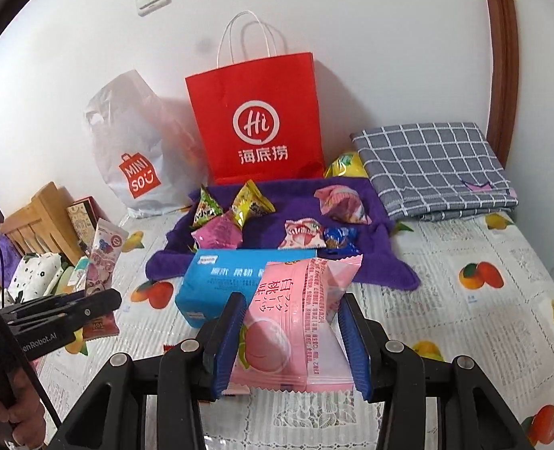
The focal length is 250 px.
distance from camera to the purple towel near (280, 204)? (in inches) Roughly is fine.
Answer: 18
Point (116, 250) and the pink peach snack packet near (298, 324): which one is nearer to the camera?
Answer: pink peach snack packet near (298, 324)
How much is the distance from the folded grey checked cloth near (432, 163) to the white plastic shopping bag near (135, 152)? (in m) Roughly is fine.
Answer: 0.60
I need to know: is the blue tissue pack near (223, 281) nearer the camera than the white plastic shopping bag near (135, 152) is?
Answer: yep
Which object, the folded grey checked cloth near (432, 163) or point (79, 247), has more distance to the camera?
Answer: point (79, 247)
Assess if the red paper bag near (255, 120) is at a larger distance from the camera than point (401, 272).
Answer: yep
